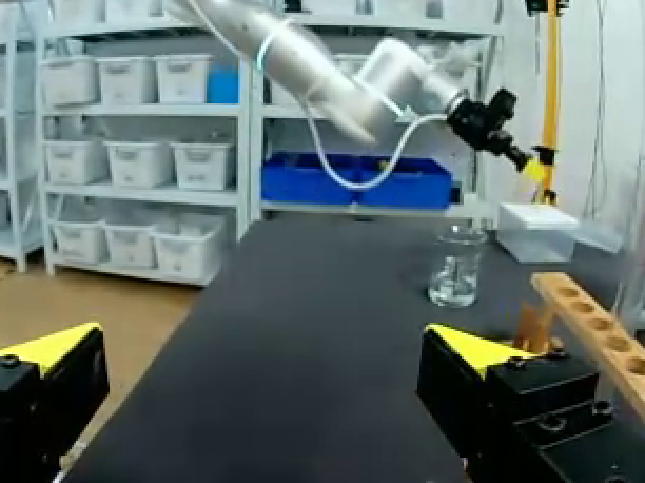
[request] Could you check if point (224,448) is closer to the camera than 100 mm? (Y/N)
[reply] N
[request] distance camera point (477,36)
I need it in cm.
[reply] Around 188.3 cm.
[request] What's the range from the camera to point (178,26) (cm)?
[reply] It's about 183.4 cm away.
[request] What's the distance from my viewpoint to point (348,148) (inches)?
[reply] Maybe 97.2 in.
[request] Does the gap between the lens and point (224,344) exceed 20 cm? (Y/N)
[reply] Y
